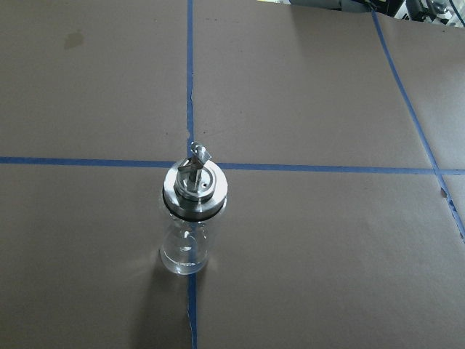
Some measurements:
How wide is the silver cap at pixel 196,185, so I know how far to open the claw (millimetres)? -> 52
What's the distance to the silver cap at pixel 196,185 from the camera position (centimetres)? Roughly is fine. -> 26
